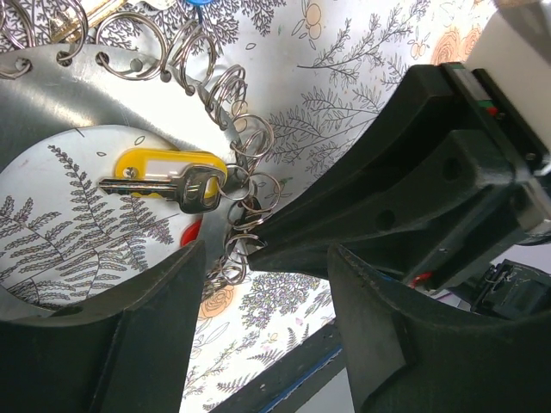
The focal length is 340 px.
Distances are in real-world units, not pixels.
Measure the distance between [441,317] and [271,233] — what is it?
0.389 ft

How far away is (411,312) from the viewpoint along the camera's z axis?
0.241 ft

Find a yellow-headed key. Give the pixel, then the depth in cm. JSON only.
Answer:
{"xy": [164, 164], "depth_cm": 14.8}

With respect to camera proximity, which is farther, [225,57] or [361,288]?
[225,57]

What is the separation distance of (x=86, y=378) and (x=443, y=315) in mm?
70

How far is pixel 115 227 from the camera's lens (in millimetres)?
149

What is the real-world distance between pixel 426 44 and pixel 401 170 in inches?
5.88

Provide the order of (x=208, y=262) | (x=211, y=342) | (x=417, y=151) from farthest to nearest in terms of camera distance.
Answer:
(x=211, y=342) > (x=208, y=262) > (x=417, y=151)

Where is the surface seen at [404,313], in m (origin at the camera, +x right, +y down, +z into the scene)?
(0.029, 0.022, 0.073)

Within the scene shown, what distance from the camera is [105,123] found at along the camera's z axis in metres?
0.128

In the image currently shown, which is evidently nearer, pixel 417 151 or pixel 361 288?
pixel 361 288

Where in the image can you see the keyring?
(104, 95)

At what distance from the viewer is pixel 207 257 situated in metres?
0.188

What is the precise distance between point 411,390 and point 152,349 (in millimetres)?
60

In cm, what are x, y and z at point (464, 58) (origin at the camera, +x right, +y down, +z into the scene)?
(16.7, -12.9, 28.5)

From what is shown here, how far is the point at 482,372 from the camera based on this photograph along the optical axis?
0.156 ft

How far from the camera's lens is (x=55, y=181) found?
0.125m

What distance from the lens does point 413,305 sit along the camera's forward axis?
79 mm

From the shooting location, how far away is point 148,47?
12.6 centimetres
